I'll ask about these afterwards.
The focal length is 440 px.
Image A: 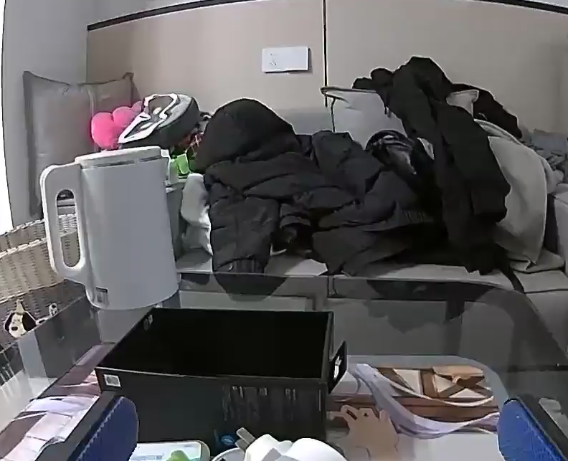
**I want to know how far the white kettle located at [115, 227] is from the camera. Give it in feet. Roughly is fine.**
2

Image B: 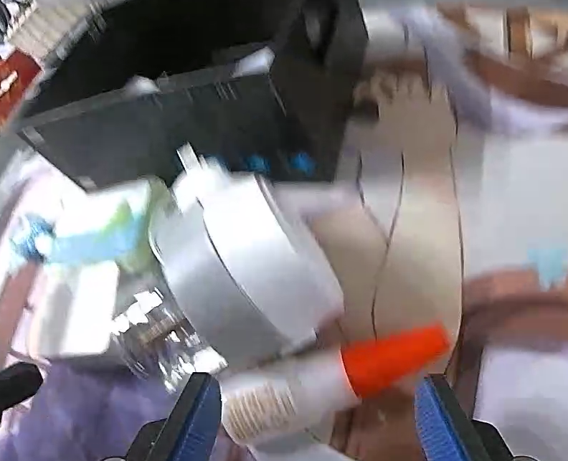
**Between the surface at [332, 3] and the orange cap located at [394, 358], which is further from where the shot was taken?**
surface at [332, 3]

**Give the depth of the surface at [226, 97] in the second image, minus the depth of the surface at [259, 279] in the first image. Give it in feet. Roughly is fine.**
-2

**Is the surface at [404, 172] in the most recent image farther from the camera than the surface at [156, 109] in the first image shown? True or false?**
False

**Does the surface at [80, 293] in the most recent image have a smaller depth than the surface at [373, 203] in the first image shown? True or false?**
True

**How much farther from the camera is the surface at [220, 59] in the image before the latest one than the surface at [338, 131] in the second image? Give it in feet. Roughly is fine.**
5

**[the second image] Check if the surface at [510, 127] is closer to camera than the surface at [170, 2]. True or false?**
True

